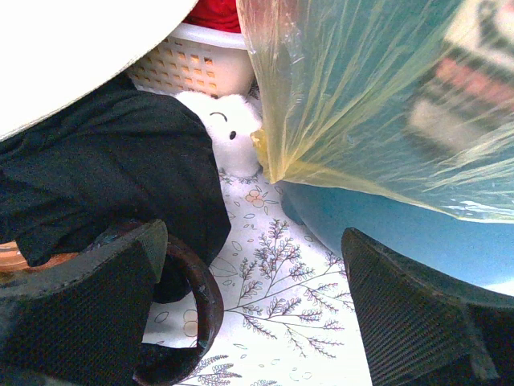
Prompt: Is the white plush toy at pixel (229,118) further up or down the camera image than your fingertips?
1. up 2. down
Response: 1. up

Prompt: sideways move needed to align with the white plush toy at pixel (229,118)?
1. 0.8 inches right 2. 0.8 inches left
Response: 2. 0.8 inches left

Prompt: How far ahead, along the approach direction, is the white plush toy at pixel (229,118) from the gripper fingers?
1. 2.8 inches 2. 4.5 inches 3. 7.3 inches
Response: 2. 4.5 inches

